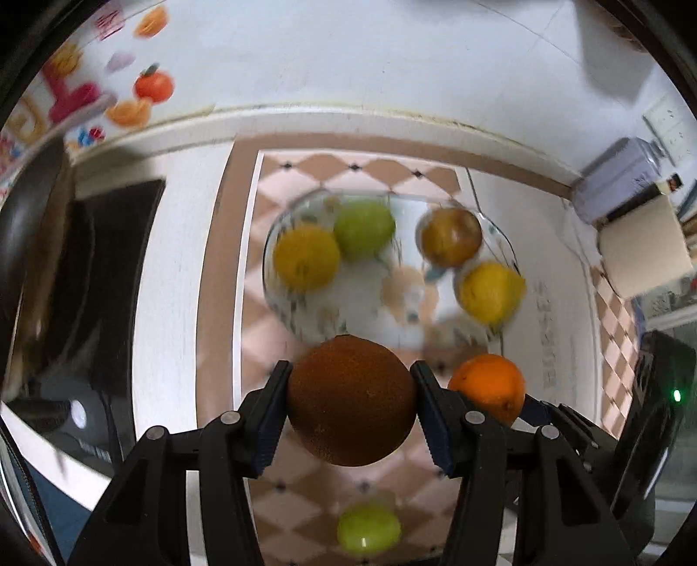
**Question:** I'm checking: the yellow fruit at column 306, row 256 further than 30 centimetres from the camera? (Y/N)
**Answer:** N

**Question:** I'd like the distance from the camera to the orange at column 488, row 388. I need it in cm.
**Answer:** 14.4 centimetres

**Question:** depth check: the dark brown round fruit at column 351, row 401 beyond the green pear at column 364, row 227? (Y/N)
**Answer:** N

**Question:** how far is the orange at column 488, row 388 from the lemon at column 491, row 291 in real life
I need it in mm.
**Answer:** 103 millimetres

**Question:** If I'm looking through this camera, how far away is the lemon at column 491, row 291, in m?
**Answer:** 0.216 metres

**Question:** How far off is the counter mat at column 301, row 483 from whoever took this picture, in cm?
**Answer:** 21.1 centimetres

